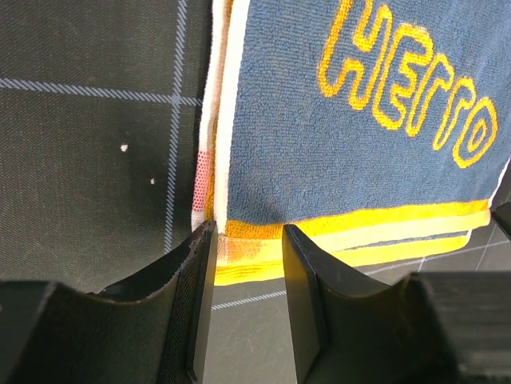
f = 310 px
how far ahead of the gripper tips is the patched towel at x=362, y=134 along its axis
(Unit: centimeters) approximately 4.8 centimetres
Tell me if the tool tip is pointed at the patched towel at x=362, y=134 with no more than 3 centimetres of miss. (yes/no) no
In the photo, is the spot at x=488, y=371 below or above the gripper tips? below
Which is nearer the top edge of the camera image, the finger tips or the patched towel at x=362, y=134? the patched towel at x=362, y=134
